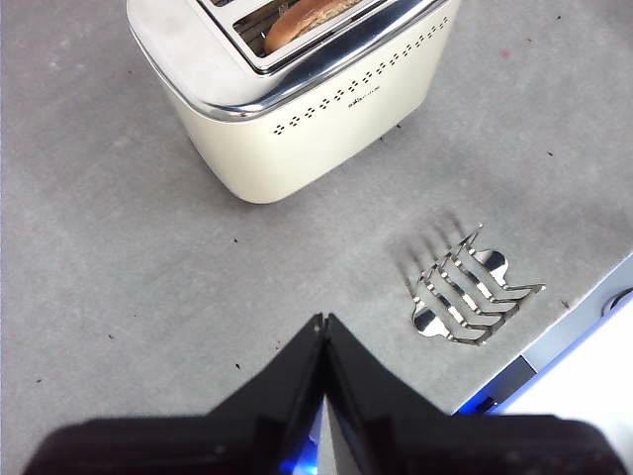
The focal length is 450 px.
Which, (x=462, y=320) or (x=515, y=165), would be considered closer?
(x=462, y=320)

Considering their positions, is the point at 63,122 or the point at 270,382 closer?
the point at 270,382

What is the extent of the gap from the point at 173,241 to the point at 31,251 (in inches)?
5.54

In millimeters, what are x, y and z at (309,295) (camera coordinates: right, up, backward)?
(-15, -56, -442)

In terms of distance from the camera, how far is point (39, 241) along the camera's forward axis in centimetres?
45.5

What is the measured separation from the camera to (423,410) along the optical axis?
0.257ft

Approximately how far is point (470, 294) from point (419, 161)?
0.150 meters

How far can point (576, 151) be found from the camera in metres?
0.491

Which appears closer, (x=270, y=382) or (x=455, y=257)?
(x=270, y=382)

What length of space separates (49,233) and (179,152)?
0.499 feet

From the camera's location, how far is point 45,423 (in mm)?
404

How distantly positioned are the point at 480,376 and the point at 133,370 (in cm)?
32.2

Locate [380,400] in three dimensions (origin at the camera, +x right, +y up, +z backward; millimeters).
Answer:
(10, -30, -82)

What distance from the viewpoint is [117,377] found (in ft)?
1.365

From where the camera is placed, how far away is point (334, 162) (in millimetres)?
449

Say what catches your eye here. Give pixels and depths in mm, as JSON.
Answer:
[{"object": "rack", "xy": [465, 297], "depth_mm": 443}]

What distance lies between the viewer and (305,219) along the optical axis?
18.33 inches

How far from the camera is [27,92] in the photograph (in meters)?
0.507
